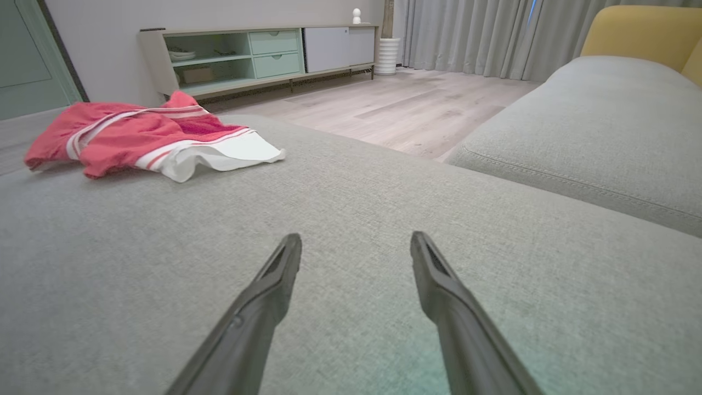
<question>The point at <627, 318> — depth?
(A) 22.9 centimeters
(B) 13.0 centimeters
(C) 7.4 centimeters
(D) 40.3 centimeters</question>
<answer>(B)</answer>
<question>How far apart are the point at <627, 318> and the point at <91, 227> in real space, point to point?
(A) 54.9 centimeters
(B) 35.8 centimeters
(C) 84.2 centimeters</question>
<answer>(B)</answer>
<question>Work out how far the point at <505, 78> is from the point at <550, 54>.
(A) 75.8 centimeters
(B) 43.5 centimeters
(C) 132.0 centimeters</question>
<answer>(B)</answer>
<question>Which object has the greater depth, the point at <550, 54> or the point at <91, 227>?
(A) the point at <550, 54>
(B) the point at <91, 227></question>
<answer>(A)</answer>
<question>From the point at <388, 186>, how far is the point at <194, 198>?
(A) 29.2 centimeters
(B) 86.6 centimeters
(C) 50.3 centimeters
(D) 17.0 centimeters</question>
<answer>(D)</answer>
<question>The point at <311, 72> — depth?
(A) 225.2 centimeters
(B) 953.0 centimeters
(C) 463.2 centimeters</question>
<answer>(A)</answer>
